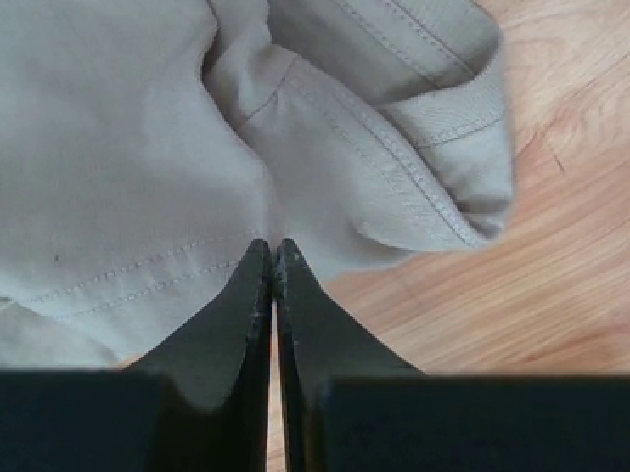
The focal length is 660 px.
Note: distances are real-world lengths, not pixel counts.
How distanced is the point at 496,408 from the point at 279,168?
164 mm

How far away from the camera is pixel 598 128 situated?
195 millimetres

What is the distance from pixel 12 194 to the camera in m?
0.196

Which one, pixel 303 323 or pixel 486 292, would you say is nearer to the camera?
pixel 303 323

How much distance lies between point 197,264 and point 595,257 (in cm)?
12.7

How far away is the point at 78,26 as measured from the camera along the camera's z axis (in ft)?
0.599

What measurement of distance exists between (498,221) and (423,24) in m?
0.064

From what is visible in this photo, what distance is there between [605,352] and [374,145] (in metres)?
0.119

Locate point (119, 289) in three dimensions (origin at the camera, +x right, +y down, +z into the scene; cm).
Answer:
(-5.8, 1.6, 19.6)

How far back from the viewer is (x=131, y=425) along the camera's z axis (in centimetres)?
3.4

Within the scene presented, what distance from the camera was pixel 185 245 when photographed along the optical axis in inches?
7.64

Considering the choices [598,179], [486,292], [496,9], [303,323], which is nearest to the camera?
[303,323]

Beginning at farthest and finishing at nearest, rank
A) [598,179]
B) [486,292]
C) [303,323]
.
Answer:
[486,292] → [598,179] → [303,323]

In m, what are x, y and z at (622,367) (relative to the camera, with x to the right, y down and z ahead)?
(0.108, 0.046, 0.241)

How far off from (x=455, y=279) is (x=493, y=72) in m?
0.076

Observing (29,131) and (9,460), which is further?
(29,131)

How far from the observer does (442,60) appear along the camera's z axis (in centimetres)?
18.7

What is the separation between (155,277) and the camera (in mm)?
197

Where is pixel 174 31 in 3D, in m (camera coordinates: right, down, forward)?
(-0.040, -0.058, 0.180)

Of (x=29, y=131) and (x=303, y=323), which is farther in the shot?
(x=29, y=131)

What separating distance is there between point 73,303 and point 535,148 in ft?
0.477

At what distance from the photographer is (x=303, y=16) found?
184mm

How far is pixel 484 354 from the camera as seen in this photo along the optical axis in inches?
9.58
